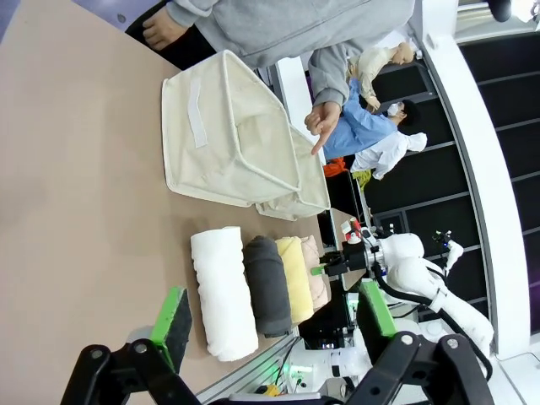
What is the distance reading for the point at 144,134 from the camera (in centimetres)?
44.1

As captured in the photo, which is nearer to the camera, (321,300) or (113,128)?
(113,128)

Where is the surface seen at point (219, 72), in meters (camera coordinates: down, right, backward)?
(-0.217, -0.080, -0.454)

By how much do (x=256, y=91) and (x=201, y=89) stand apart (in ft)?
0.583

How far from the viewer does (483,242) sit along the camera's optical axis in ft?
11.629

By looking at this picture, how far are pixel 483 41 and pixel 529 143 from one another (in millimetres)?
1783

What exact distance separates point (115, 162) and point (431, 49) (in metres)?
4.998

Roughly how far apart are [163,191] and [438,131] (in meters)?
4.582

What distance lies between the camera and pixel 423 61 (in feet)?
13.162

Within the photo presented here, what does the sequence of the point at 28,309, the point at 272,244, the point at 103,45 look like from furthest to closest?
the point at 272,244, the point at 103,45, the point at 28,309

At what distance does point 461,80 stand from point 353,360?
174.33 inches

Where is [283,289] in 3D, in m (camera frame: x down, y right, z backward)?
(0.167, 0.029, -0.605)

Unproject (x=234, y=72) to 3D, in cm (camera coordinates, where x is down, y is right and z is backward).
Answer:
(-25.0, -6.4, -52.6)

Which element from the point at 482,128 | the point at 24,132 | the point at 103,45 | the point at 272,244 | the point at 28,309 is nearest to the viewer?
the point at 28,309

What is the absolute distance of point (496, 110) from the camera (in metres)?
3.441

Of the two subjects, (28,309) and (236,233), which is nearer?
(28,309)

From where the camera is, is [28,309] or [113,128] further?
[113,128]

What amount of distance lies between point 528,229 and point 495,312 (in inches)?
48.71

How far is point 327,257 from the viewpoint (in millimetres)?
950

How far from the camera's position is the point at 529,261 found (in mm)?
3088

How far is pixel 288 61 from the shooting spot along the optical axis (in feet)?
5.060

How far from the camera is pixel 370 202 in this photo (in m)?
4.527

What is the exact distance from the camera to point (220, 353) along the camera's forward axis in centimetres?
42.8
